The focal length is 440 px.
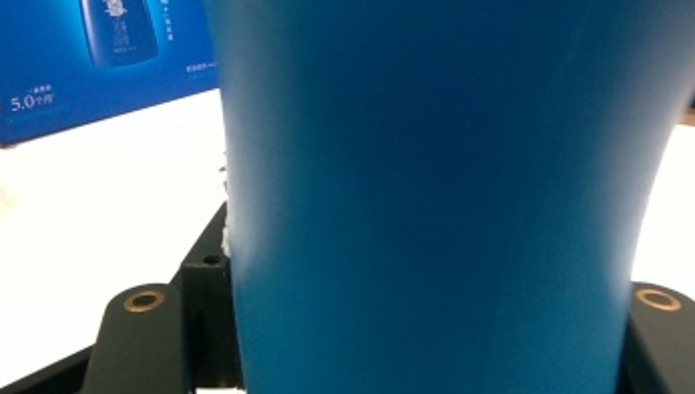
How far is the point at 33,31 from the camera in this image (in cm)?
34.2

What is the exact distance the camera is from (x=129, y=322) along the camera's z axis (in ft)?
0.227

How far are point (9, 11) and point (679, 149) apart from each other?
52.0cm

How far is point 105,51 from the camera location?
1.289ft

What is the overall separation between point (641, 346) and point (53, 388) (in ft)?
0.289

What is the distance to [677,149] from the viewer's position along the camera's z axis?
329 millimetres

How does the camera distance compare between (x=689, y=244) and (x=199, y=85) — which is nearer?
(x=689, y=244)

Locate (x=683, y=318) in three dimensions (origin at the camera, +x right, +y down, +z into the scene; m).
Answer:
(0.054, 0.019, 0.071)

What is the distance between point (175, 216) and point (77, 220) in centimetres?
5.7

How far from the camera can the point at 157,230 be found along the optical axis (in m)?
0.238

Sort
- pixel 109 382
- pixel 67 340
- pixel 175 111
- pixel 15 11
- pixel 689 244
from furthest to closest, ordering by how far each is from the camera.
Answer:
pixel 175 111, pixel 15 11, pixel 689 244, pixel 67 340, pixel 109 382

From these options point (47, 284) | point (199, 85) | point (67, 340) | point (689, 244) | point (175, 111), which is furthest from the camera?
point (199, 85)

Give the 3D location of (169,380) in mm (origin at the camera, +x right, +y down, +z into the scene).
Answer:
(-23, 24, 56)

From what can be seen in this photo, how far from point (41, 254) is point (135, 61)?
0.860ft

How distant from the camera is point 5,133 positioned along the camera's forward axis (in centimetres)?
34.8

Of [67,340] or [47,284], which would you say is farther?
[47,284]

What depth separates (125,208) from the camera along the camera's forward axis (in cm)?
26.0

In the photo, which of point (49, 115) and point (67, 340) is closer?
point (67, 340)

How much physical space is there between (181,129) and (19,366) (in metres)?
0.256

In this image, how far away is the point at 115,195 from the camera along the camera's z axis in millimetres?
274

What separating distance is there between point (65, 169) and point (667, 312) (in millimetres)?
353

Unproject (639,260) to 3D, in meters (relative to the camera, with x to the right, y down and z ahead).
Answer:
(0.139, 0.030, 0.211)

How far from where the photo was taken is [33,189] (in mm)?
283
